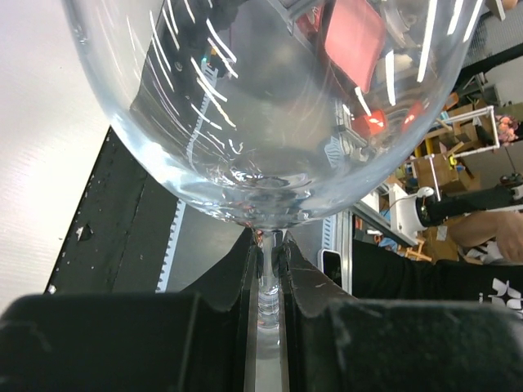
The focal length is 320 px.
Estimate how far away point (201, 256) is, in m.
0.459
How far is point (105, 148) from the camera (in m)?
0.393
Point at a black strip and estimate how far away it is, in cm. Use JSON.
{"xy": [124, 214], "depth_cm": 39.0}
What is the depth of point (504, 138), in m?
3.219
